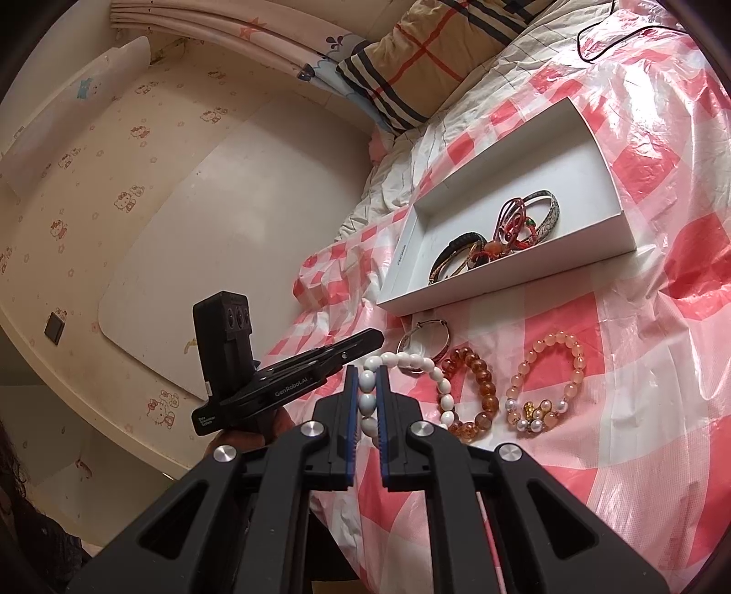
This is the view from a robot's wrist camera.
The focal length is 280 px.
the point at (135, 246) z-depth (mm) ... 676
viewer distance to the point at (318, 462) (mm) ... 67
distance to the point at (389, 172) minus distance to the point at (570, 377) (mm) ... 683
